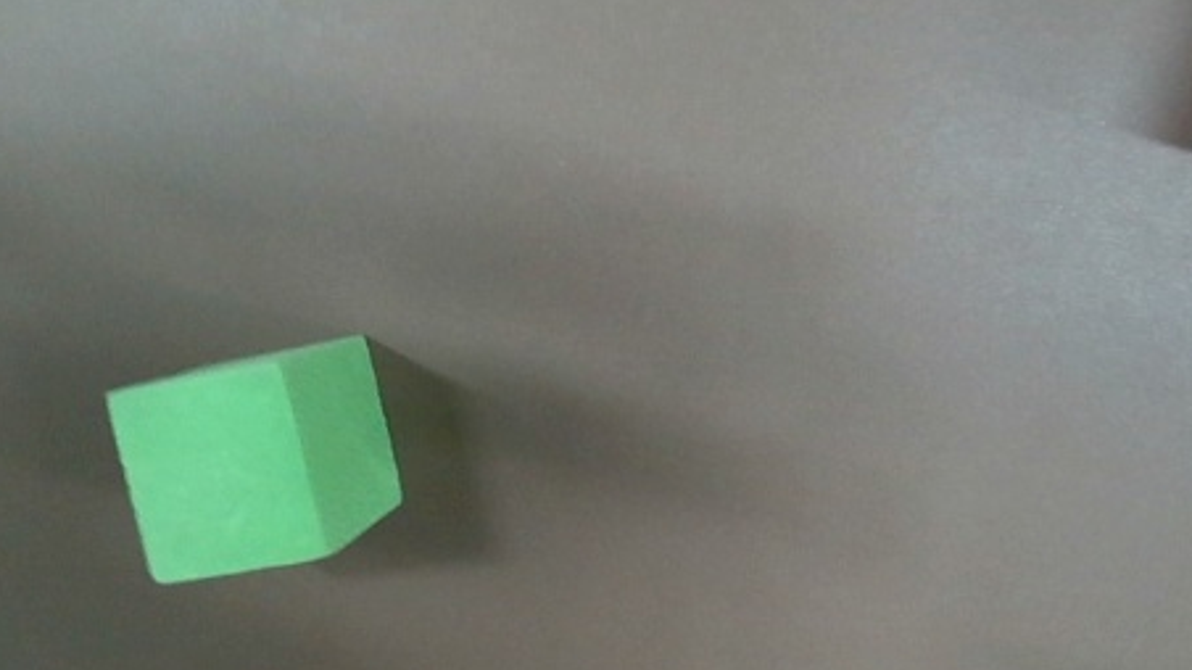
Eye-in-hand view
breadth of the green block at (259, 457) (mm):
80
depth at the green block at (259, 457) (mm):
295
